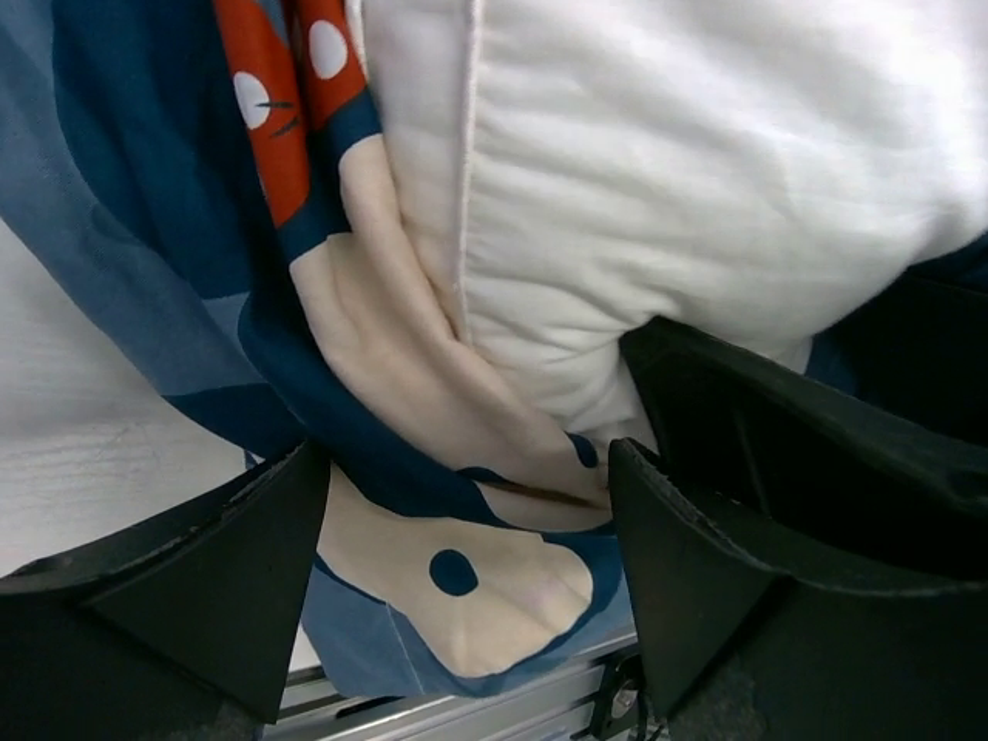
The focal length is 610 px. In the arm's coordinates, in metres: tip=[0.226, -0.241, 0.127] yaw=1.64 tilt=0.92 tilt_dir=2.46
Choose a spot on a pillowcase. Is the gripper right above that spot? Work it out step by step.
Pillowcase: pixel (465, 573)
Spot straight below the gripper: (470, 447)
Offset right in the image ≈ 0.012 m
Offset up in the image ≈ -0.049 m
Image right, in the arm's axes = (cos(yaw), sin(yaw)) = (cos(1.64), sin(1.64)) = (-0.069, 0.998)
Image up, in the arm's axes = (-sin(yaw), cos(yaw)) = (-0.998, -0.069)
Move = offset right · image right + offset up · image up = 0.012 · (-0.069, 0.998) + (-0.049) · (-0.998, -0.069) = (0.048, 0.015) m
Target = tip + move = (0.226, -0.241) + (0.048, 0.015) = (0.274, -0.226) m
Length of the move = √(0.048² + 0.015²) = 0.050 m
Lined up (within 0.02 m)? 0.050 ≥ 0.02, so no
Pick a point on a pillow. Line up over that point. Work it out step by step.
Pillow: pixel (695, 172)
Spot straight below the gripper: (470, 447)
Offset right in the image ≈ 0.011 m
Offset up in the image ≈ 0.062 m
Image right, in the arm's axes = (cos(yaw), sin(yaw)) = (cos(1.64), sin(1.64)) = (-0.069, 0.998)
Image up, in the arm's axes = (-sin(yaw), cos(yaw)) = (-0.998, -0.069)
Move = offset right · image right + offset up · image up = 0.011 · (-0.069, 0.998) + 0.062 · (-0.998, -0.069) = (-0.063, 0.007) m
Target = tip + move = (0.226, -0.241) + (-0.063, 0.007) = (0.163, -0.234) m
Length of the move = √((-0.063)² + 0.007²) = 0.063 m
Lined up already (within 0.02 m)? 0.063 ≥ 0.02, so no
